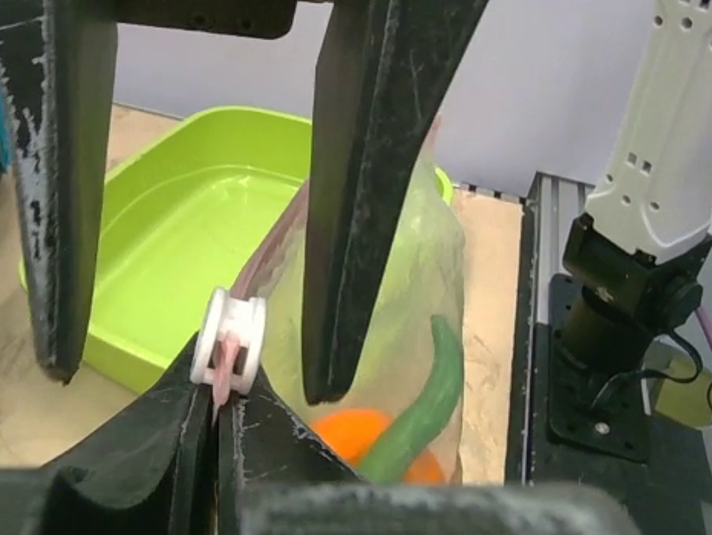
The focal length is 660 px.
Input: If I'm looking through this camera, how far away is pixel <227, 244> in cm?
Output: Pixel <227, 244> has a depth from the camera of 63.2 centimetres.
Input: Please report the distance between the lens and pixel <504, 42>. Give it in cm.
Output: The camera sees pixel <504, 42> at a depth of 73.9 centimetres.
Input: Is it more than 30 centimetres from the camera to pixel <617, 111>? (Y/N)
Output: Y.
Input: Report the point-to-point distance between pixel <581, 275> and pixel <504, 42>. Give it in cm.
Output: Straight-line distance, pixel <581, 275> to pixel <504, 42>: 33.5 centimetres.
